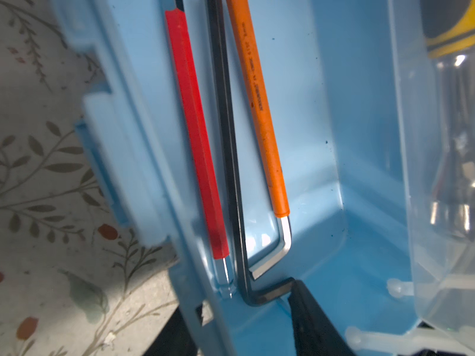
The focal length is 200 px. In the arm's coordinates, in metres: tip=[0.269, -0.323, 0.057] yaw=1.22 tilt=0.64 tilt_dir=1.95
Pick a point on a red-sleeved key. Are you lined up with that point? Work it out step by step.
Red-sleeved key: at (196, 138)
Where the gripper would land if lowered straight down: (217, 262)
Offset right in the picture ≈ -0.014 m
Offset up in the picture ≈ 0.070 m
Picture right, in the arm's axes = (cos(yaw), sin(yaw)) = (cos(1.22), sin(1.22)) = (0.344, 0.939)
Picture up, in the arm's axes = (-sin(yaw), cos(yaw)) = (-0.939, 0.344)
Move = offset right * picture right + offset up * picture up = -0.014 * (0.344, 0.939) + 0.070 * (-0.939, 0.344) = (-0.071, 0.011) m
Target = tip + move = (0.269, -0.323) + (-0.071, 0.011) = (0.198, -0.312) m
Length of the move = sqrt((-0.071)^2 + 0.011^2) = 0.072 m
Lined up (within 0.02 m)? 0.072 >= 0.02, so no
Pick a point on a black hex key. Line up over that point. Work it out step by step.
Black hex key: at (229, 154)
Where the gripper would land if lowered straight down: (217, 262)
Offset right in the picture ≈ 0.006 m
Offset up in the picture ≈ 0.062 m
Picture right, in the arm's axes = (cos(yaw), sin(yaw)) = (cos(1.22), sin(1.22)) = (0.344, 0.939)
Picture up, in the arm's axes = (-sin(yaw), cos(yaw)) = (-0.939, 0.344)
Move = offset right * picture right + offset up * picture up = 0.006 * (0.344, 0.939) + 0.062 * (-0.939, 0.344) = (-0.056, 0.027) m
Target = tip + move = (0.269, -0.323) + (-0.056, 0.027) = (0.213, -0.296) m
Length of the move = sqrt((-0.056)^2 + 0.027^2) = 0.062 m
Lined up to begin with (within 0.02 m)? 0.062 >= 0.02, so no
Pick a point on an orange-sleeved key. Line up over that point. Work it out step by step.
Orange-sleeved key: at (258, 107)
Where the gripper would land if lowered straight down: (217, 262)
Offset right in the picture ≈ 0.022 m
Offset up in the picture ≈ 0.089 m
Picture right, in the arm's axes = (cos(yaw), sin(yaw)) = (cos(1.22), sin(1.22)) = (0.344, 0.939)
Picture up, in the arm's axes = (-sin(yaw), cos(yaw)) = (-0.939, 0.344)
Move = offset right * picture right + offset up * picture up = 0.022 * (0.344, 0.939) + 0.089 * (-0.939, 0.344) = (-0.076, 0.051) m
Target = tip + move = (0.269, -0.323) + (-0.076, 0.051) = (0.193, -0.272) m
Length of the move = sqrt((-0.076)^2 + 0.051^2) = 0.092 m
Lined up to begin with (within 0.02 m)? 0.092 >= 0.02, so no
